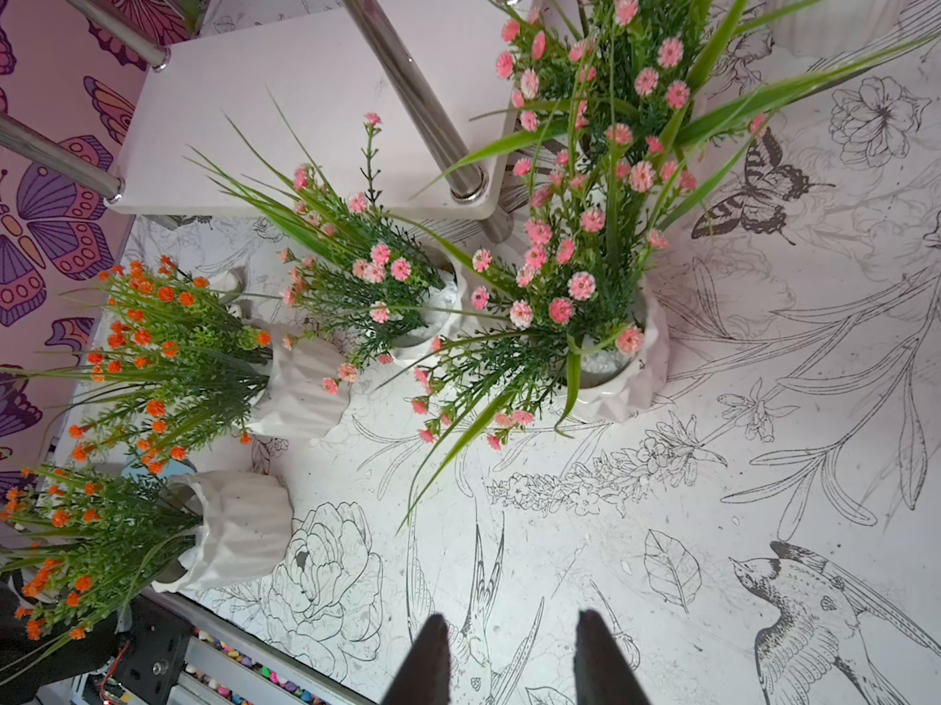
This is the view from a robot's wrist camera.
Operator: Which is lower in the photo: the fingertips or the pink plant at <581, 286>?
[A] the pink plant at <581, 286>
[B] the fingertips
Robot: B
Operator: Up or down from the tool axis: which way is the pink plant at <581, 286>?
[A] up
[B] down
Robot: A
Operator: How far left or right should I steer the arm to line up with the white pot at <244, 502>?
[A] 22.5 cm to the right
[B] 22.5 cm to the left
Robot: B
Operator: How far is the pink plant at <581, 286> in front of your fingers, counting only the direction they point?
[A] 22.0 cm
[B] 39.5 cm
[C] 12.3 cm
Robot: C
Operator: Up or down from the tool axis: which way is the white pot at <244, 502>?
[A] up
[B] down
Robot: B
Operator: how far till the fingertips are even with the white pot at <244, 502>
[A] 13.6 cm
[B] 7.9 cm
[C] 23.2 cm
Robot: C
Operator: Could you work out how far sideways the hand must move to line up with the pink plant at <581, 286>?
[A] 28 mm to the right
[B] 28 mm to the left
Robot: A
